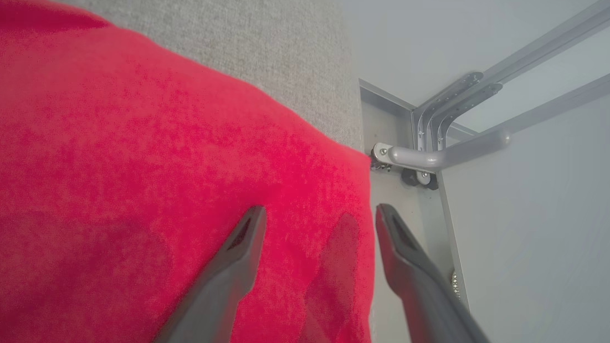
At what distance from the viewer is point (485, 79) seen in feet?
1.57

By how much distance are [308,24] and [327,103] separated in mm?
57

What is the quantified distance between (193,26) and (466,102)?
0.52m

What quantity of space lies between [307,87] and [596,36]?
18.89 inches

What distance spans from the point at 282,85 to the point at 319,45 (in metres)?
0.05

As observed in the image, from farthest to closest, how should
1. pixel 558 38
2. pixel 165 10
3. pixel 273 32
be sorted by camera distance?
1. pixel 558 38
2. pixel 273 32
3. pixel 165 10

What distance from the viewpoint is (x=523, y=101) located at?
1.614ft

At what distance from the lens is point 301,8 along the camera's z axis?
0.601 feet

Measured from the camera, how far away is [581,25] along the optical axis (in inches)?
14.24

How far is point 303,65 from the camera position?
0.545 ft

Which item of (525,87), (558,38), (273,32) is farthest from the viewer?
(525,87)

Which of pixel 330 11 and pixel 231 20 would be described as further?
pixel 330 11

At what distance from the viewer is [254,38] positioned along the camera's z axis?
0.497ft

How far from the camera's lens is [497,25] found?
412 mm

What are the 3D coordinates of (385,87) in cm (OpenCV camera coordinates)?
(17.1, -17.6, 58.1)

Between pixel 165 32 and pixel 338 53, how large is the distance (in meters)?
0.11

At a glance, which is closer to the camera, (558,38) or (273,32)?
(273,32)

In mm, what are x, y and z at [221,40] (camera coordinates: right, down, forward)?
(-41, -64, 139)

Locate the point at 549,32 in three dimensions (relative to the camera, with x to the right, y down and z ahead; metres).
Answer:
(0.361, -0.205, 0.386)

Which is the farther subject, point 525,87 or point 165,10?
point 525,87

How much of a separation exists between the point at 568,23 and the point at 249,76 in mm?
490

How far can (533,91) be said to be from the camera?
1.530 ft

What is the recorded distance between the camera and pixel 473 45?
45.5cm
